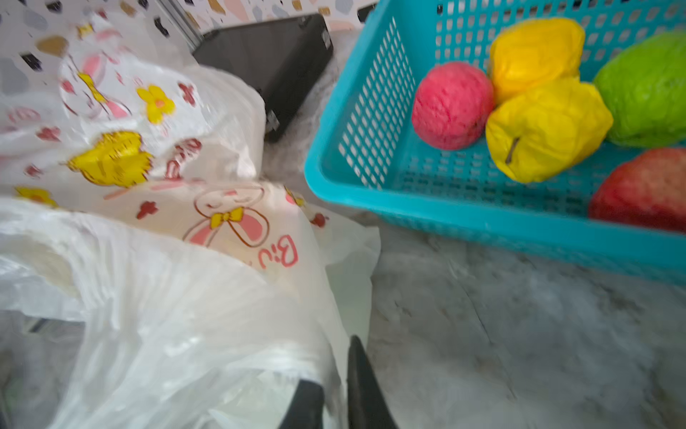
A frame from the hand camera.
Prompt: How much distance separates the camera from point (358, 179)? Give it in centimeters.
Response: Roughly 21.5 centimeters.

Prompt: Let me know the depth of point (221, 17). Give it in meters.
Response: Roughly 0.593 meters.

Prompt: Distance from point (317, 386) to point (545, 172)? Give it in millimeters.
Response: Roughly 217 millimeters.

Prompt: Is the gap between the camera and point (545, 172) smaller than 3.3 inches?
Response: No.

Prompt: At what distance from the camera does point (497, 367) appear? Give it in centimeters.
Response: Roughly 17.2 centimeters.

